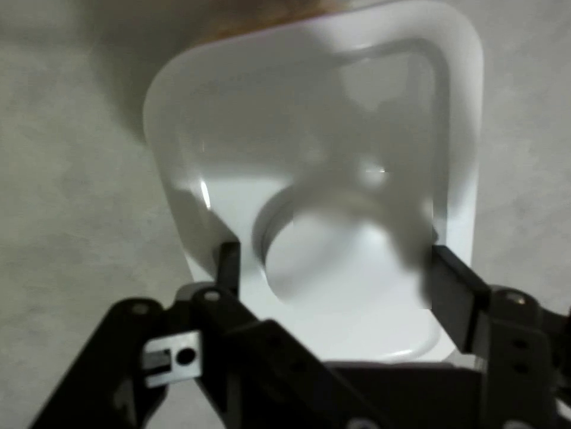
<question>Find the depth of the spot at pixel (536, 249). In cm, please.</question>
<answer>39.9</answer>
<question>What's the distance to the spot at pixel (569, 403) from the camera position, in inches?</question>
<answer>4.8</answer>
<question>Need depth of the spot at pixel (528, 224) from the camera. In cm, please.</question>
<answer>38.3</answer>
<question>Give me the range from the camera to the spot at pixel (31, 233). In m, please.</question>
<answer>0.341</answer>
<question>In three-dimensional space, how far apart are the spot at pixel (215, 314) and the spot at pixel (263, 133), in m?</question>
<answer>0.067</answer>
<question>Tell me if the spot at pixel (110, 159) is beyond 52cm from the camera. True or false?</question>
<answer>False</answer>
